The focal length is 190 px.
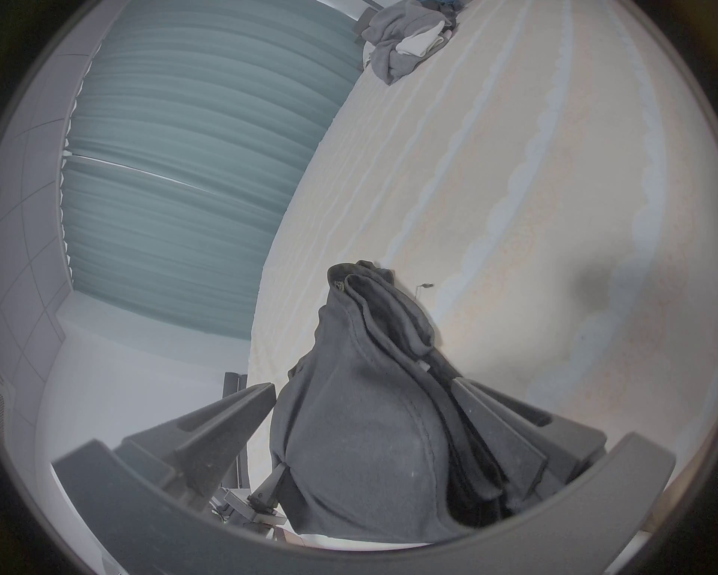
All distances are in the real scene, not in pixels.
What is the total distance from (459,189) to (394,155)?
0.441 ft

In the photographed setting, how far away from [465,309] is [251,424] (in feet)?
0.401

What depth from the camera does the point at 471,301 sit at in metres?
0.103

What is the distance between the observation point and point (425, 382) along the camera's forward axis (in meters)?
0.100

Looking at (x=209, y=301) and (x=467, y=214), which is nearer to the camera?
(x=467, y=214)

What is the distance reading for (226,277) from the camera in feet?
5.390

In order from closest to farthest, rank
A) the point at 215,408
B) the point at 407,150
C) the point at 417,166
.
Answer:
the point at 215,408
the point at 417,166
the point at 407,150

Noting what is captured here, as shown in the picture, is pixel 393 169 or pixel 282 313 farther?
pixel 282 313

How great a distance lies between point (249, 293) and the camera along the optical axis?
1832 millimetres

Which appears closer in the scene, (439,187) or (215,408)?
(215,408)

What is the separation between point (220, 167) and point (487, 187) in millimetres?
1690

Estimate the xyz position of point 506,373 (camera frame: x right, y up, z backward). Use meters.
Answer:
(0.071, -0.041, -0.076)

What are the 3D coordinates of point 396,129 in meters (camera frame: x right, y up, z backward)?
(0.054, 0.229, -0.231)

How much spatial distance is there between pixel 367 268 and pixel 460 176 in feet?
0.358

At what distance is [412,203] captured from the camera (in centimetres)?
16.8

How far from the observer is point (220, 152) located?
1034mm

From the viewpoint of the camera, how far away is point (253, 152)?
1122 mm

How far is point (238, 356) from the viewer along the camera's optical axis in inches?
80.10

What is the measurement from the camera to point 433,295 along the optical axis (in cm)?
12.6

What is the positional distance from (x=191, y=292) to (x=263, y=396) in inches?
88.35

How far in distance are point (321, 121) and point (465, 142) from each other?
1505 millimetres

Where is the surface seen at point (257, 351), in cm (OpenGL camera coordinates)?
(-37.5, -23.4, -65.3)

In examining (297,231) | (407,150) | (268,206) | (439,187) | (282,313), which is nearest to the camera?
(439,187)
